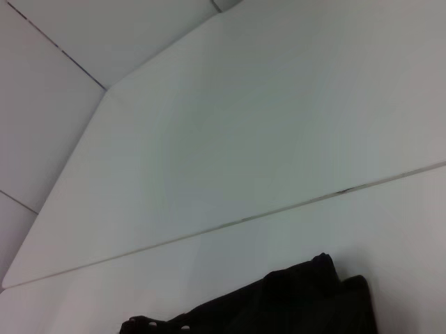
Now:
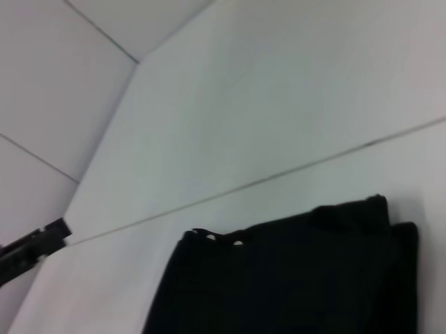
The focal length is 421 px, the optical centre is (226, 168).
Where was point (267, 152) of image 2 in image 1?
[234, 194]
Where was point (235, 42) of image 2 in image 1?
[205, 78]
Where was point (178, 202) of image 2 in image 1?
[141, 243]
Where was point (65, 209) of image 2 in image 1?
[22, 241]
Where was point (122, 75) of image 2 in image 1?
[89, 102]
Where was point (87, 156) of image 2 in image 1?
[47, 186]
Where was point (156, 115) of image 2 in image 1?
[122, 146]
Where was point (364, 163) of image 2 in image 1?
[330, 214]
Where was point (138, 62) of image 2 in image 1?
[106, 89]
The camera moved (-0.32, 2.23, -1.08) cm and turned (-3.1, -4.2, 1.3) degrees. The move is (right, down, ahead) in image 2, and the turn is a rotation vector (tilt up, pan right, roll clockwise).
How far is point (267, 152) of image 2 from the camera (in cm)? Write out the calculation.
In image 1: (234, 194)
Lens distortion: small
Without the rotation = (234, 194) rotated by (3.1, 4.2, -1.3) degrees = (265, 171)
Shift in y = 171 - 152 = 19 px
Pixels from centre = 171 - 168 = 3 px
Depth = (focal length × move down - pixels from centre × move ahead) / shift = (421 × 2.23 - 3 × (-1.08)) / 19 = (938.83 - (-3.24)) / 19 = 942.07 / 19 = 49.6 cm
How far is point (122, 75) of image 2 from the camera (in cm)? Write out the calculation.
In image 1: (89, 102)
Lens distortion: small
Without the rotation = (89, 102) rotated by (3.1, 4.2, -1.3) degrees = (120, 83)
Shift in y = 83 - 75 = 8 px, too small to triangulate
Estimated depth ≈ 111.9 cm
